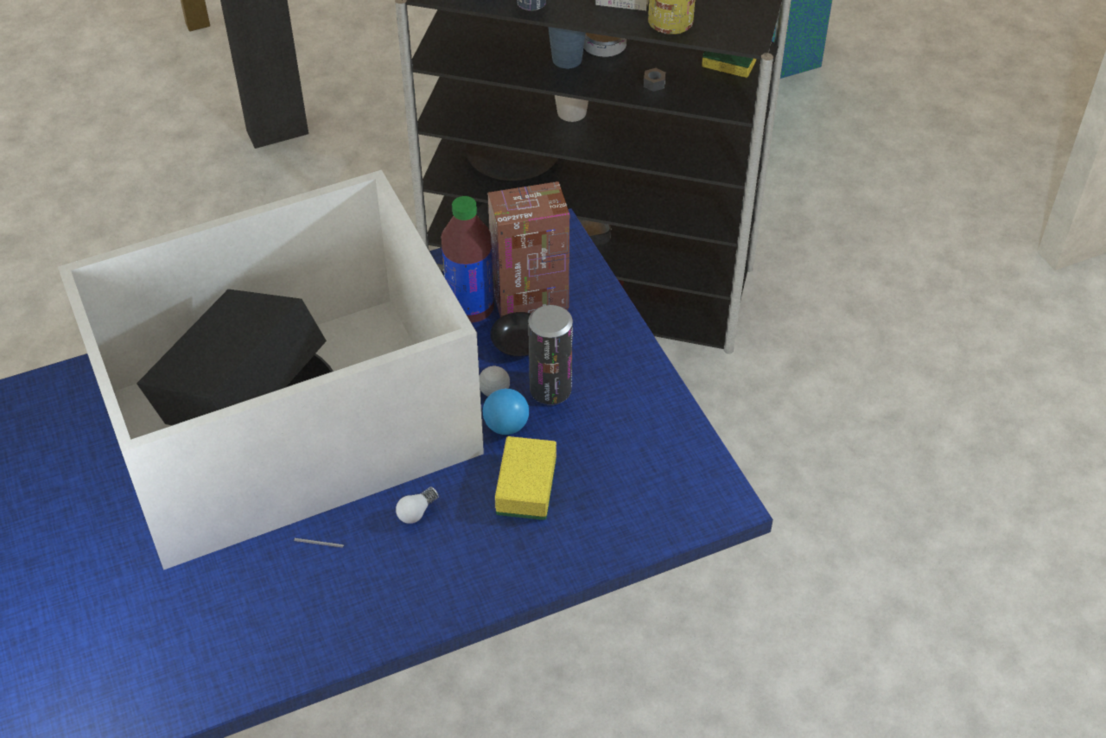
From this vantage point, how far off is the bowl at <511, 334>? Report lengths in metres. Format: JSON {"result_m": 1.96}
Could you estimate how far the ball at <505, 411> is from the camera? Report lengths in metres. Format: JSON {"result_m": 1.81}
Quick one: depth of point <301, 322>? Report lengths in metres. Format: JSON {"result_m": 1.75}
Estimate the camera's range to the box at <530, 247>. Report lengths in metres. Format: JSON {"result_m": 1.89}
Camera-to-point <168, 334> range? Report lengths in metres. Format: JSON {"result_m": 1.87}
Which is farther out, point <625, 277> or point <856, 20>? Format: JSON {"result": "point <856, 20>"}
